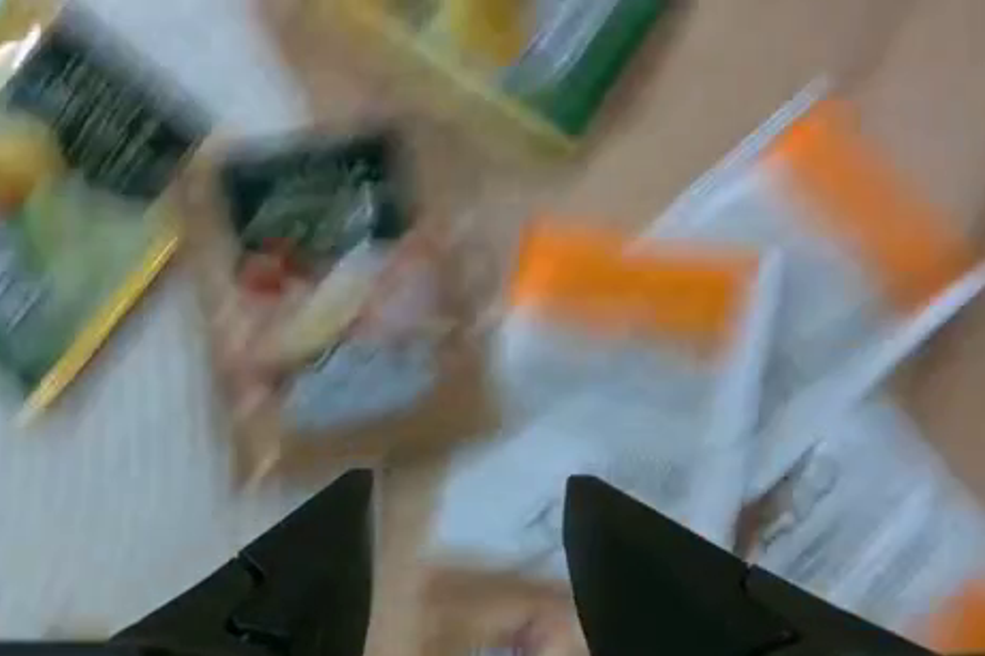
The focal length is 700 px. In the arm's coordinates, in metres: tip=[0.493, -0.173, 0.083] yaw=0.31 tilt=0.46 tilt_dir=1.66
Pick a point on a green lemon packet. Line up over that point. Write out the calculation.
Green lemon packet: pixel (5, 214)
Where the gripper would land: (433, 489)
Error right in the picture ≈ -0.105 m
Error up in the picture ≈ 0.067 m
Picture right, in the arm's axes = (cos(yaw), sin(yaw)) = (cos(0.31), sin(0.31)) = (0.952, 0.305)
Picture up, in the arm's axes = (-sin(yaw), cos(yaw)) = (-0.305, 0.952)
Move = error right · picture right + error up · picture up = -0.105 · (0.952, 0.305) + 0.067 · (-0.305, 0.952) = (-0.120, 0.032) m
New position = tip + move = (0.493, -0.173) + (-0.120, 0.032) = (0.373, -0.141) m
Length of the move = √((-0.120)² + 0.032²) = 0.124 m
Already lined up (within 0.02 m)? 0.124 ≥ 0.02, so no
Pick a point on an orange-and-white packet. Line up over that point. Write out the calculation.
Orange-and-white packet: pixel (808, 197)
Where the gripper would land: (433, 489)
Error right in the picture ≈ 0.103 m
Error up in the picture ≈ 0.077 m
Picture right, in the arm's axes = (cos(yaw), sin(yaw)) = (cos(0.31), sin(0.31)) = (0.952, 0.305)
Picture up, in the arm's axes = (-sin(yaw), cos(yaw)) = (-0.305, 0.952)
Move = error right · picture right + error up · picture up = 0.103 · (0.952, 0.305) + 0.077 · (-0.305, 0.952) = (0.075, 0.105) m
New position = tip + move = (0.493, -0.173) + (0.075, 0.105) = (0.568, -0.068) m
Length of the move = √(0.075² + 0.105²) = 0.129 m
Already lined up (within 0.02 m)? 0.129 ≥ 0.02, so no
